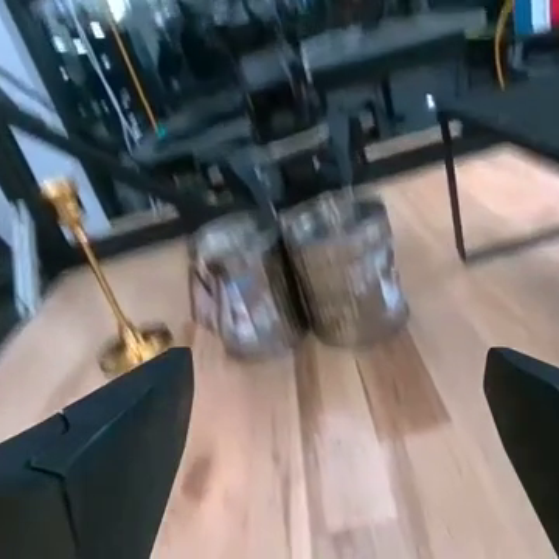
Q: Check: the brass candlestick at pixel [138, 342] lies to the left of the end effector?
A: Yes
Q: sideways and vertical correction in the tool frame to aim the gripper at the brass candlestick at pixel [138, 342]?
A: 15.7 centimetres to the left / 15.0 centimetres down
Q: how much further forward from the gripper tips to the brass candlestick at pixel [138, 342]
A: 30.0 centimetres
